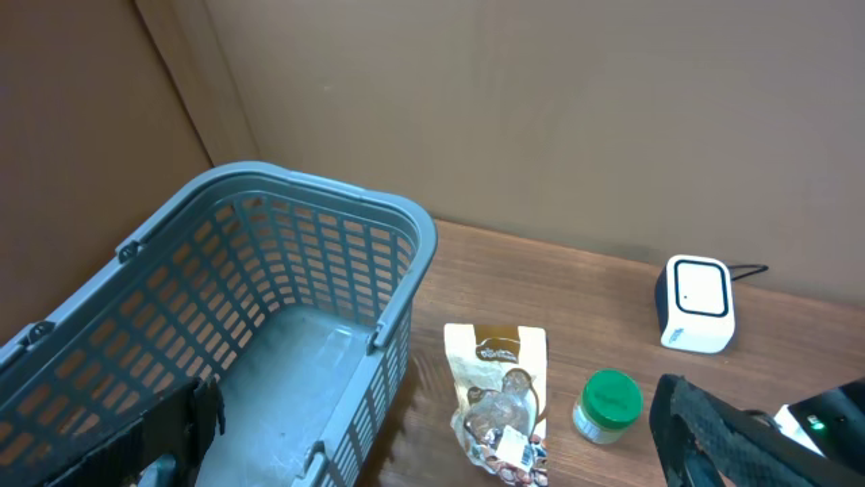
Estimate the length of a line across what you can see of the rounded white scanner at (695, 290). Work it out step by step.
True size ~ 14.0 cm
Edge pixels: (695, 256), (695, 351)
Size in pixels = 351 - 256 = 95 px
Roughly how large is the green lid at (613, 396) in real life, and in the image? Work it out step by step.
True size ~ 7.0 cm
Edge pixels: (599, 425), (625, 374)
Size in pixels = sqrt((625 - 599)**2 + (425 - 374)**2) = 57 px
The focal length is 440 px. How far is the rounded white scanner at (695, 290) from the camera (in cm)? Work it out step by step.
Distance from the camera = focal length * true size / size in pixels = 440 * 14.0 / 95 = 64.8 cm
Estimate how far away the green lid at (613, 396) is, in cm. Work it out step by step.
Distance from the camera = focal length * true size / size in pixels = 440 * 7.0 / 57 = 54.0 cm
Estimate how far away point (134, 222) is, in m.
0.676
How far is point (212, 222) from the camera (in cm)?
53.1
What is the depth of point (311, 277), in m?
0.621
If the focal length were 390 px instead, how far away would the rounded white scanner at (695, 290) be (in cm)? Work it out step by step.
Distance from the camera = focal length * true size / size in pixels = 390 * 14.0 / 95 = 57.5 cm
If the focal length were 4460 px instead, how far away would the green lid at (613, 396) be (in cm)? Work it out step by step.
Distance from the camera = focal length * true size / size in pixels = 4460 * 7.0 / 57 = 547.7 cm
